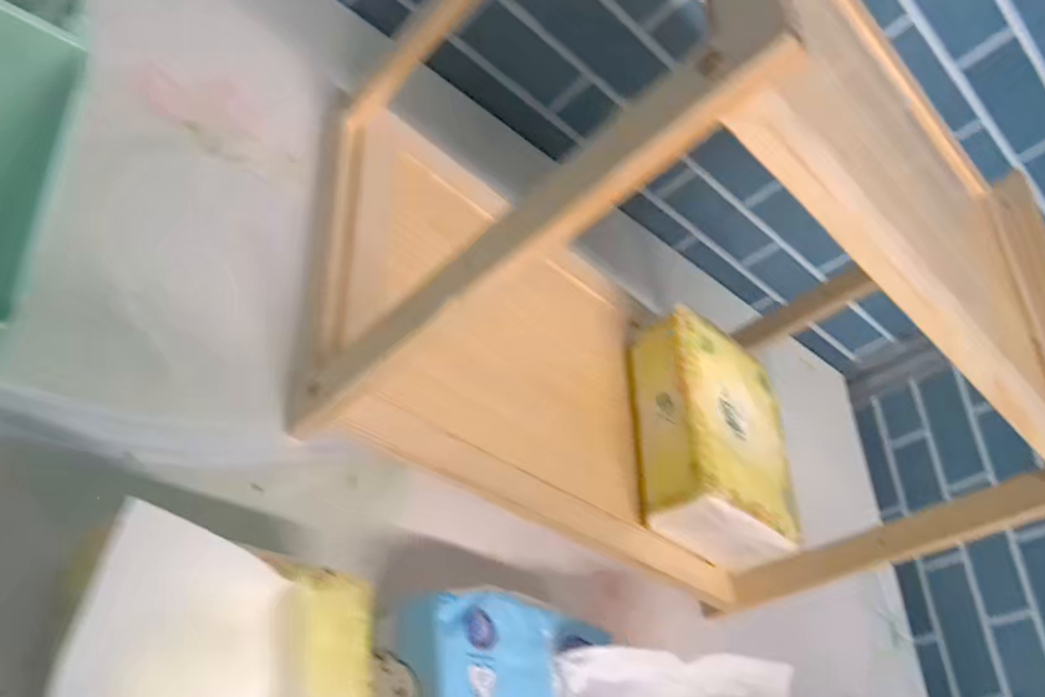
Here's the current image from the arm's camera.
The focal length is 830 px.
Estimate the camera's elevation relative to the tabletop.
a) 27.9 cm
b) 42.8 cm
a
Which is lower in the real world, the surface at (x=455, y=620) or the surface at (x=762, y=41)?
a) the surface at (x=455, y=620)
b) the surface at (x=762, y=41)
a
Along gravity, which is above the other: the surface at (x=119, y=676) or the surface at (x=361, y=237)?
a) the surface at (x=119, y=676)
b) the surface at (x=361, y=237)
a
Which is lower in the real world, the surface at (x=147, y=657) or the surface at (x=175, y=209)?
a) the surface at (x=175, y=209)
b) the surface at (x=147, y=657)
a
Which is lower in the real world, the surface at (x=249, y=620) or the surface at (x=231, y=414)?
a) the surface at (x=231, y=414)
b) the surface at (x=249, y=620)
a
